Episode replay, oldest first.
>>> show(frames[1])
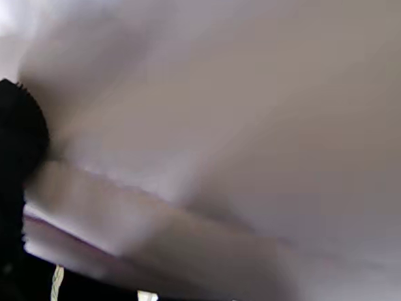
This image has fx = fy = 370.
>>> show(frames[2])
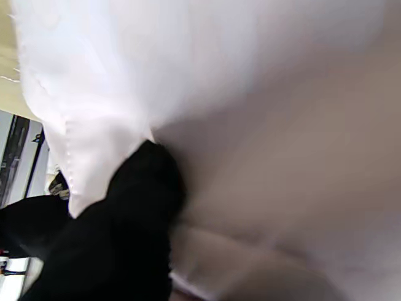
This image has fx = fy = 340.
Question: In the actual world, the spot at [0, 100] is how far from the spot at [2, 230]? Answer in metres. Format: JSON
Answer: {"estimate_m": 0.495}

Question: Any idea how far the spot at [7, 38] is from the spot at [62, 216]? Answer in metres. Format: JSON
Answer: {"estimate_m": 0.162}

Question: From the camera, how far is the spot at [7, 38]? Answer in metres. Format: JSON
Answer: {"estimate_m": 0.309}

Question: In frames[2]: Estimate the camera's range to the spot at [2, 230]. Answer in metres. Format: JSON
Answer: {"estimate_m": 0.313}

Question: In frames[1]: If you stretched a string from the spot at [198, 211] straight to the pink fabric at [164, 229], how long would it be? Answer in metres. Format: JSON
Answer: {"estimate_m": 0.010}

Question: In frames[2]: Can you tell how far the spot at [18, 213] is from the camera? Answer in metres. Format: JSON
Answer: {"estimate_m": 0.317}

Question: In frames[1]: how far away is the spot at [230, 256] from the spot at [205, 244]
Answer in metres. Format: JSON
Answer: {"estimate_m": 0.007}

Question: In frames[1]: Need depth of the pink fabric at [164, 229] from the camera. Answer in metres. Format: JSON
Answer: {"estimate_m": 0.095}

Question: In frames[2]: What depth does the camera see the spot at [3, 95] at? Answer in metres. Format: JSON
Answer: {"estimate_m": 0.634}

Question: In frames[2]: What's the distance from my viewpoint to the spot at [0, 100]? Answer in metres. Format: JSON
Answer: {"estimate_m": 0.717}

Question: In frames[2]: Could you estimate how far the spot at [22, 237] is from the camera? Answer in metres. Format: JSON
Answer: {"estimate_m": 0.309}

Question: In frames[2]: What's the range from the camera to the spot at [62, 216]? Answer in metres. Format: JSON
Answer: {"estimate_m": 0.305}

